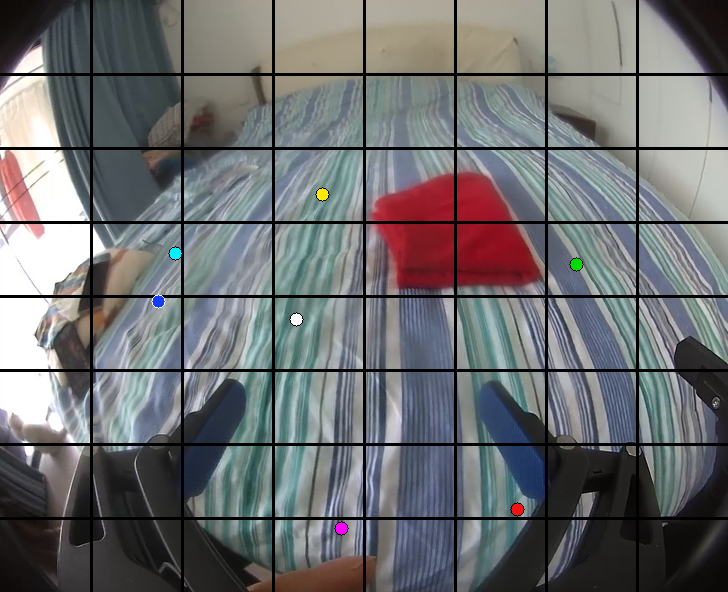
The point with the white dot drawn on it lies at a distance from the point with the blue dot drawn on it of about 29.9 centimetres.
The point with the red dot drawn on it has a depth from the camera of 14.9 centimetres.
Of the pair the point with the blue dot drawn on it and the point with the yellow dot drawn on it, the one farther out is the point with the yellow dot drawn on it.
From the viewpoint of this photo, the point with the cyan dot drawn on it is 52.1 centimetres away.
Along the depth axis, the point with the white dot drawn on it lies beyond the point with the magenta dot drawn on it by 15.7 centimetres.
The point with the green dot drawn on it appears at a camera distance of 30.0 centimetres.
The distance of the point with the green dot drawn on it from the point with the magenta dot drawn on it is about 40.9 centimetres.
